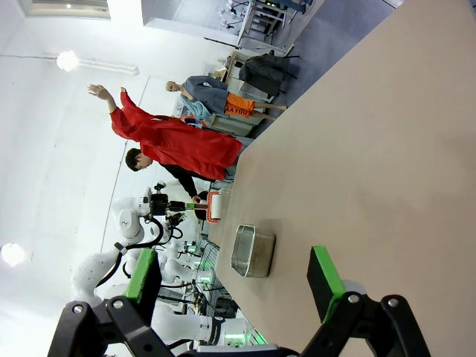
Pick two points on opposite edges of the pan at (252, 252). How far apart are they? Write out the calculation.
Actual span ≈ 11.0 cm
Opposite edges: (248, 277), (257, 229)
Span in the image = √((257 - 248)² + (277 - 229)²) = 49 px
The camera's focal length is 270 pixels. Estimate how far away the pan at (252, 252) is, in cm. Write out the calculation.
Distance from the camera = focal length · actual span / span in the image = 270 · 11.0 / 49 = 60.6 cm
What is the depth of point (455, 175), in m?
0.20
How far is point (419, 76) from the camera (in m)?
0.26
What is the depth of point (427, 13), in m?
0.24
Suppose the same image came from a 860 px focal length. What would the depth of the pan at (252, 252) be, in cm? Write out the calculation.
Distance from the camera = focal length · actual span / span in the image = 860 · 11.0 / 49 = 193.1 cm
